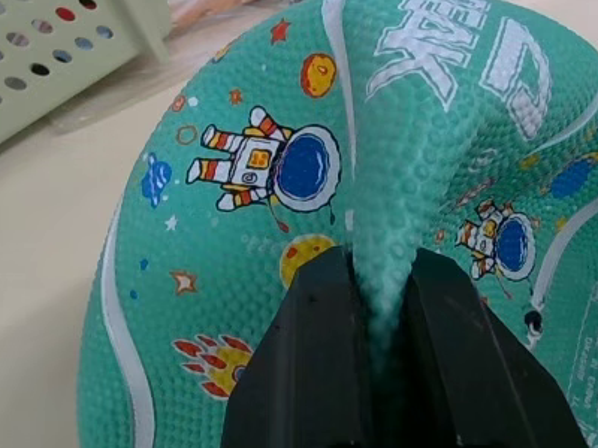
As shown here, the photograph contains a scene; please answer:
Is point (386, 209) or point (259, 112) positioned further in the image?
point (259, 112)

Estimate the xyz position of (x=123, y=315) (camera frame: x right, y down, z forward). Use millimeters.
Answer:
(-37, 19, 126)

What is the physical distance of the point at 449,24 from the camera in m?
0.100

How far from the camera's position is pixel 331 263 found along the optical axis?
82 millimetres

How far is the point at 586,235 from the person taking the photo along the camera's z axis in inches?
6.32

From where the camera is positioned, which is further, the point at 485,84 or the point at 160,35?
the point at 160,35

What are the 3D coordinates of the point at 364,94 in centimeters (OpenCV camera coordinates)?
(1.1, -2.2, 9.8)

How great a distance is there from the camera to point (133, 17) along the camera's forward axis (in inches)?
16.00

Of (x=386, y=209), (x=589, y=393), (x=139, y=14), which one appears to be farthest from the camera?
(x=139, y=14)

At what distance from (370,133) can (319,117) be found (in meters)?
0.027

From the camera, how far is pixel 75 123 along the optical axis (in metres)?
0.396

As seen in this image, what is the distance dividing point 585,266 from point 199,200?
0.352 ft

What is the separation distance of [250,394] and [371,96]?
2.04 inches

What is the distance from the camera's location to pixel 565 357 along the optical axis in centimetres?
14.9

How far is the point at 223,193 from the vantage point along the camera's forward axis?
12.4 cm

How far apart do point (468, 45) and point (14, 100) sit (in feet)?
1.113

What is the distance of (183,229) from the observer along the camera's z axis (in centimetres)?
12.5

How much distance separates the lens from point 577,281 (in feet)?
0.520

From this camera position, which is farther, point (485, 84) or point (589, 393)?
point (589, 393)

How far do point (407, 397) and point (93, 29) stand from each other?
15.14 inches

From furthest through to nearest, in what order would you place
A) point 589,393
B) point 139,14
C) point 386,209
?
1. point 139,14
2. point 589,393
3. point 386,209

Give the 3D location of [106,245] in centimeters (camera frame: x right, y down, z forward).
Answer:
(-4.3, 0.5, 13.3)
